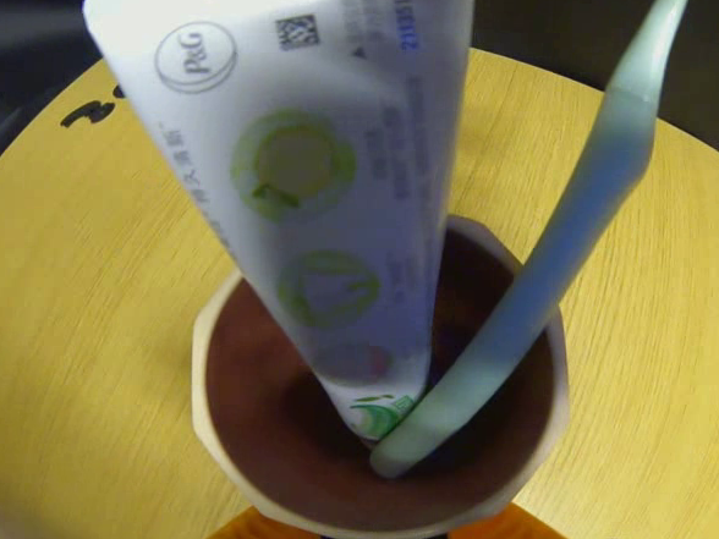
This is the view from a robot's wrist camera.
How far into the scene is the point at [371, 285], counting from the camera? Approximately 6.4 centimeters
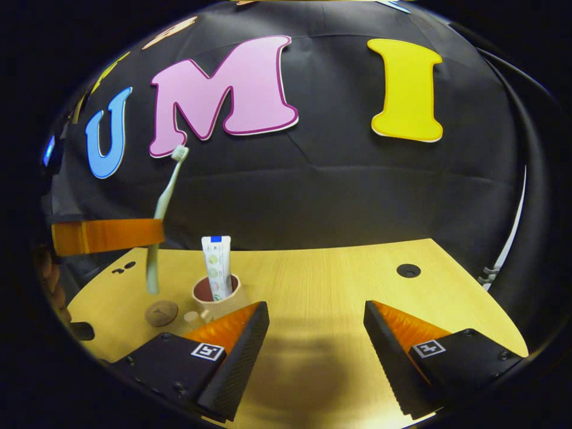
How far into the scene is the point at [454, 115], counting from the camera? Approximately 25.1 centimeters
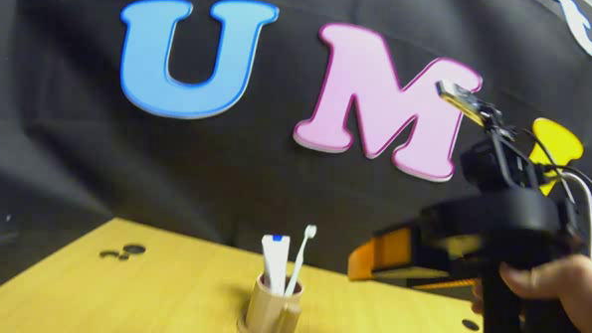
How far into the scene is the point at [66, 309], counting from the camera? Approximately 34.3 centimeters
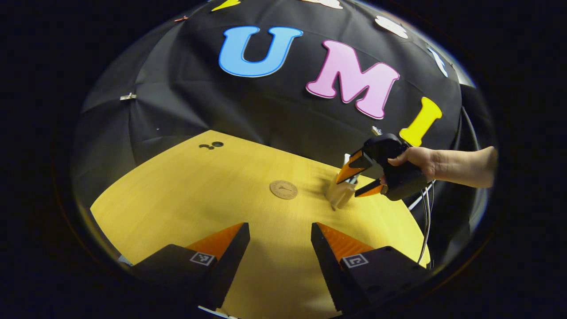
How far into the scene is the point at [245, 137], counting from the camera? Approximately 66.1 centimeters
